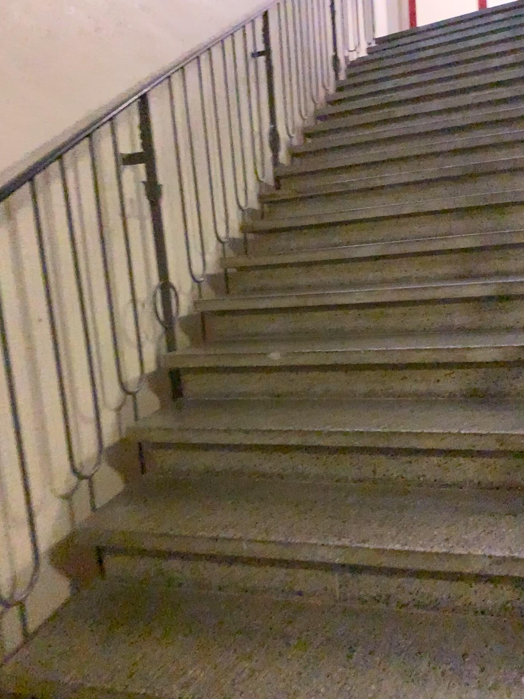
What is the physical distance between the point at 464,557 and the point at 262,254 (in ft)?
5.74

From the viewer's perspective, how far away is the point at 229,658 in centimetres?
117

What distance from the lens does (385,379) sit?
6.08 ft

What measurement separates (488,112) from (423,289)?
1.87m

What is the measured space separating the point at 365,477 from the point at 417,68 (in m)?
3.85

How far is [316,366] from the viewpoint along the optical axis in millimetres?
1958

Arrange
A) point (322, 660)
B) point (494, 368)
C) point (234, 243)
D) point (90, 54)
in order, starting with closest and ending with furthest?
point (322, 660) → point (494, 368) → point (90, 54) → point (234, 243)

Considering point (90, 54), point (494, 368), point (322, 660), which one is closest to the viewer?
point (322, 660)

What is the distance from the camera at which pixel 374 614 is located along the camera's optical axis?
127 cm

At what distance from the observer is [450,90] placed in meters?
3.83

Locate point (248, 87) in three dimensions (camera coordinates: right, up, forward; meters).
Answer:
(-0.07, 1.41, 3.21)

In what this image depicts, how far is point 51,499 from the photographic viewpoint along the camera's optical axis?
1660 millimetres

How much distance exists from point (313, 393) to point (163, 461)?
1.71 ft

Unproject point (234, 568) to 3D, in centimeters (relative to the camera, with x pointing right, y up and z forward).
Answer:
(-6, -55, 143)

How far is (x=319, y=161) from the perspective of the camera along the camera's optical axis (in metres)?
3.43

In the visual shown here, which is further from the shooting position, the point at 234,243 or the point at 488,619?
the point at 234,243

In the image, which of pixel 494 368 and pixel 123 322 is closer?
pixel 494 368

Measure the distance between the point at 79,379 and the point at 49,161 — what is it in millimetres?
653

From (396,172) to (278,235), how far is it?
0.73 metres

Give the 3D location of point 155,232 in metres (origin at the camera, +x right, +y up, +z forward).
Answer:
(-0.42, 0.43, 2.29)

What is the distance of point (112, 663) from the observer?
118 cm

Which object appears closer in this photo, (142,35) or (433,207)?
(142,35)

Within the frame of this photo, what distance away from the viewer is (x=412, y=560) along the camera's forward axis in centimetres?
125
